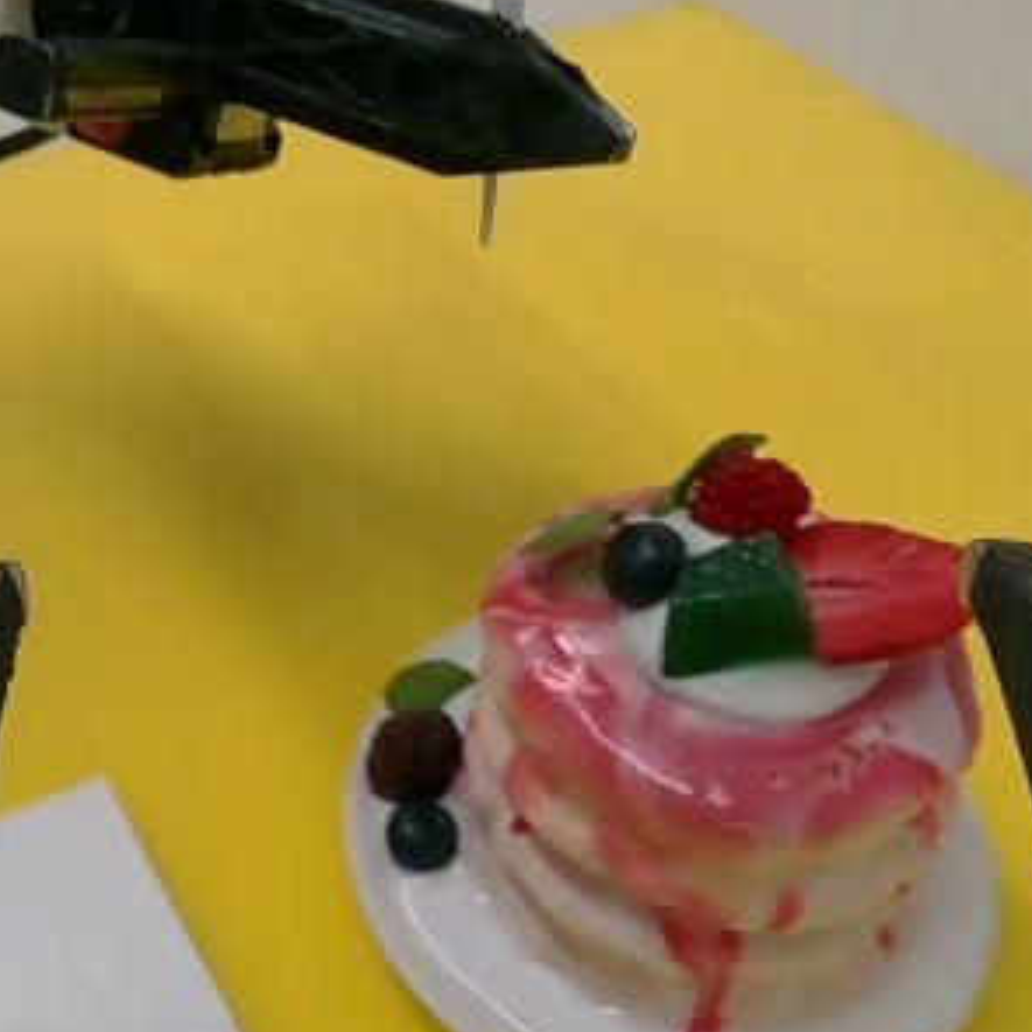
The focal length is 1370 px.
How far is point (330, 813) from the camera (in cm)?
28.1
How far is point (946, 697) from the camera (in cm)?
21.5
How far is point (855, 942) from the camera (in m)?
0.225
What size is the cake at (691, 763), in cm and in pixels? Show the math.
Physical size ≈ 9.1 cm
Opposite edges: (556, 957), (858, 524)
Apparent size = √((858 − 556)² + (957 − 524)²) = 528 px
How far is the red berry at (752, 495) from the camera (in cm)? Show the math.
Physical size ≈ 2.0 cm
Opposite edges: (690, 495), (809, 495)
Apparent size = 809 − 690 = 119 px
Distance from the camera = focal length × physical size / apparent size = 1370 × 2.0 / 119 = 23.0 cm
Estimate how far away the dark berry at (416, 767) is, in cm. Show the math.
Physical size ≈ 1.7 cm
Opposite edges: (416, 711), (416, 799)
Apparent size = 799 − 711 = 88 px
Distance from the camera = focal length × physical size / apparent size = 1370 × 1.7 / 88 = 26.5 cm
